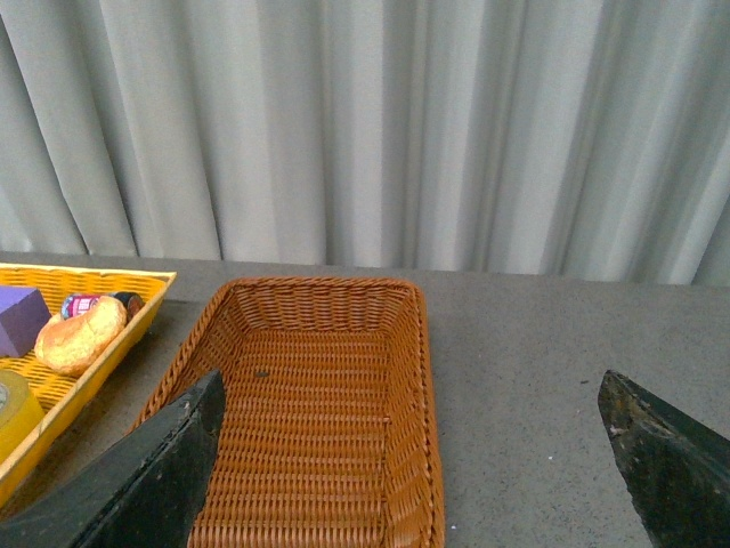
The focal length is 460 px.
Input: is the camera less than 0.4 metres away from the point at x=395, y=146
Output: No
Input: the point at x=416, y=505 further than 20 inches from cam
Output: No
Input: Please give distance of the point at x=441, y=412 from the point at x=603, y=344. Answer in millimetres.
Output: 243 millimetres
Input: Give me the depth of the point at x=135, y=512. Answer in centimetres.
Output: 6.8 centimetres
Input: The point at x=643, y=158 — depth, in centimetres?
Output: 59.6 centimetres
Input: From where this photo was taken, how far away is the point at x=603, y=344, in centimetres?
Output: 55.3 centimetres
